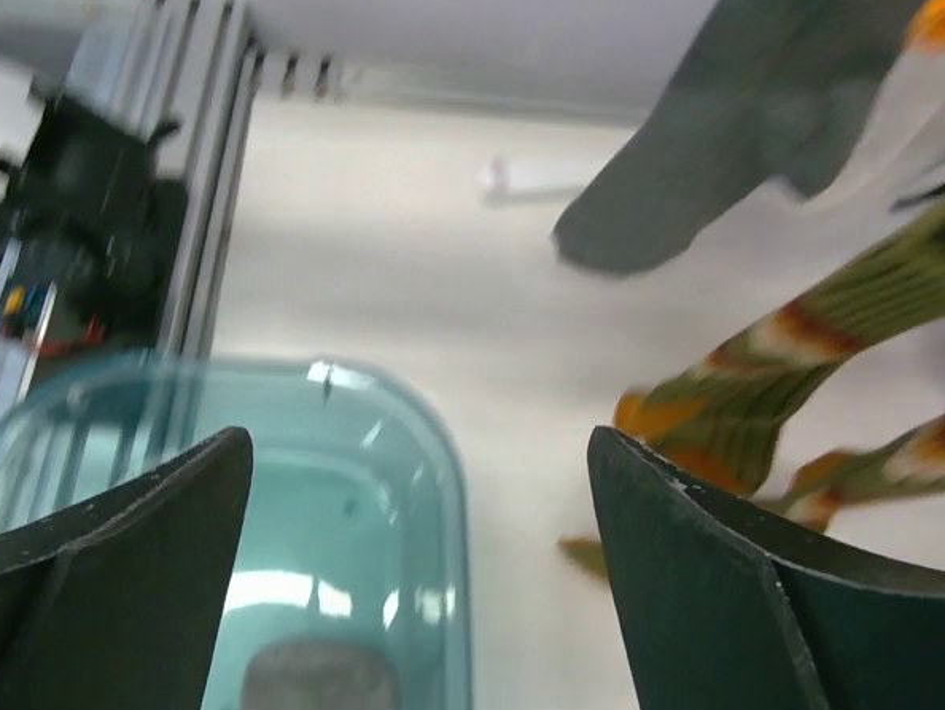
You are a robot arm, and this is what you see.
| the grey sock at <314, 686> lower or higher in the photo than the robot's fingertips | lower |
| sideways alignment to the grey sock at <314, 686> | 6.1 cm left |
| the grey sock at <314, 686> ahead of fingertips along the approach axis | 0.8 cm |
